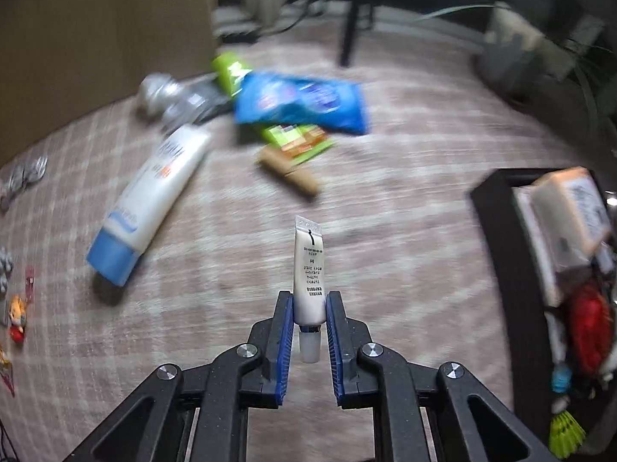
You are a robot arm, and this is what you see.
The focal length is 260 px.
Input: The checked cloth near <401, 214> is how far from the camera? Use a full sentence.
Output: The distance from the camera to the checked cloth near <401, 214> is 8.6 in.
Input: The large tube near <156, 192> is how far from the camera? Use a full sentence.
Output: The distance from the camera to the large tube near <156, 192> is 6.8 in.
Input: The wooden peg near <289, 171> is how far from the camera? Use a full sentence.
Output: The distance from the camera to the wooden peg near <289, 171> is 8.2 in.
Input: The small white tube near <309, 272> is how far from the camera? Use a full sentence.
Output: The distance from the camera to the small white tube near <309, 272> is 4.9 in.
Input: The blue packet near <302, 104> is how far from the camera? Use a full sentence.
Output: The distance from the camera to the blue packet near <302, 104> is 8.7 in.
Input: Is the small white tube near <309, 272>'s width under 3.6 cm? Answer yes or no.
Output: yes
